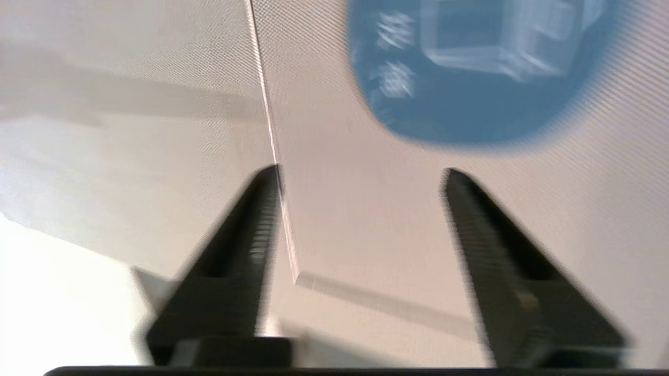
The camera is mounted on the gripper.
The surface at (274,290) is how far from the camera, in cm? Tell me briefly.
Approximately 25.2 cm.

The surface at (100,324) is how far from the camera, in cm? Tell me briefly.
Approximately 62.4 cm.

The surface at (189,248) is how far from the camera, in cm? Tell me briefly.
Approximately 26.4 cm.

